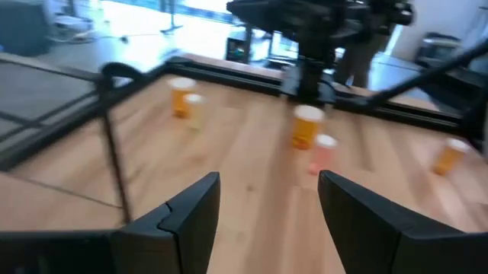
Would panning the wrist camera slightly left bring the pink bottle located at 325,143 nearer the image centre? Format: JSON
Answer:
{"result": "no"}
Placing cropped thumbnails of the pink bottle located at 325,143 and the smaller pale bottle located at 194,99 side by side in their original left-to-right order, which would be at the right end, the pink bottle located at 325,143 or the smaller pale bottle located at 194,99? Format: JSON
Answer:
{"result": "the pink bottle"}
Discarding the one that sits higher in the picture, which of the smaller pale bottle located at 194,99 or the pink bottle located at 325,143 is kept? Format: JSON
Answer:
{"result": "the pink bottle"}
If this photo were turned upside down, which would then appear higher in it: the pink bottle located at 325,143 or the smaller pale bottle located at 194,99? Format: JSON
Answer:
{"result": "the pink bottle"}
